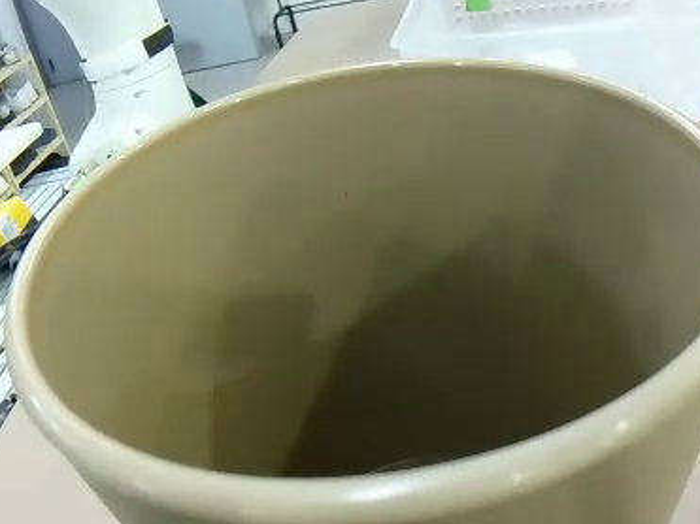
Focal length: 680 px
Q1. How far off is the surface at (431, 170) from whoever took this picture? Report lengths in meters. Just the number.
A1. 0.115

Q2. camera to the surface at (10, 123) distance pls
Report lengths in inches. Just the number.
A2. 112.4

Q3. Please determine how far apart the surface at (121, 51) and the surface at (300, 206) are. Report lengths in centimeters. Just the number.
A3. 69.0

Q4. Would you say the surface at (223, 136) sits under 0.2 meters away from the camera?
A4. Yes.

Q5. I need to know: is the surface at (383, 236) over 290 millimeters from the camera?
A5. No.

